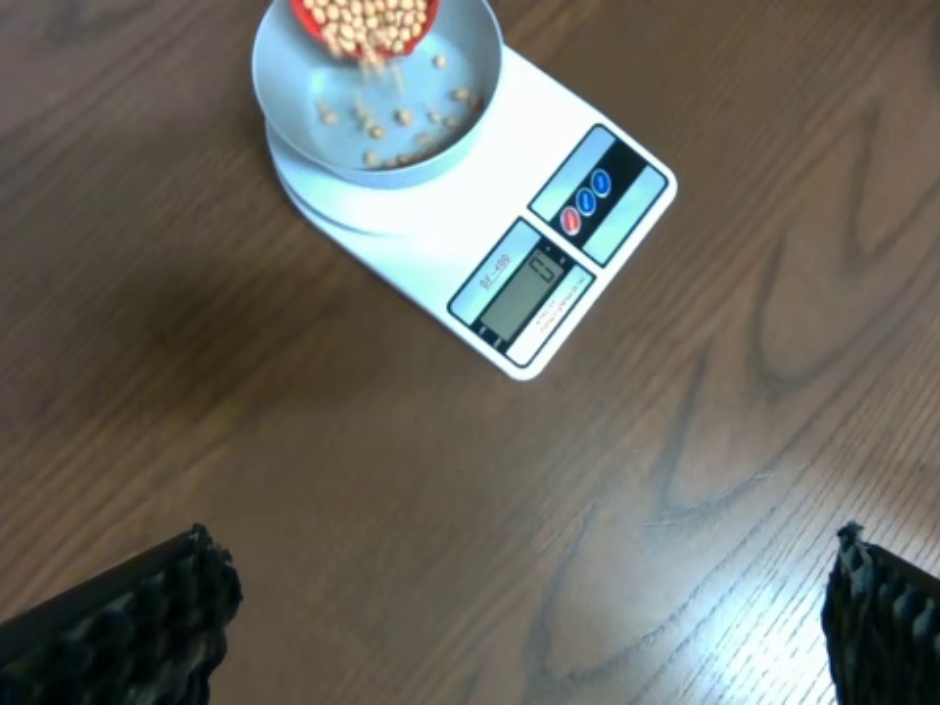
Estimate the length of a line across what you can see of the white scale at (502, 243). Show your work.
True size ≈ 15.2 cm
Edge pixels: (384, 277), (542, 73)
Apparent size = √((542 - 384)² + (277 - 73)²) = 258 px
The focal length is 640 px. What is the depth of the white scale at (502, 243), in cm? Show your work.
Depth = focal length × true size / apparent size = 640 × 15.2 / 258 = 37.7 cm
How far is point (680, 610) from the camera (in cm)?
34.6
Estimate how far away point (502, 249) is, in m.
0.354
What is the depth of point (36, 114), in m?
0.382
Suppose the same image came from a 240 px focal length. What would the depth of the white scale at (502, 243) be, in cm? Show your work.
Depth = focal length × true size / apparent size = 240 × 15.2 / 258 = 14.1 cm
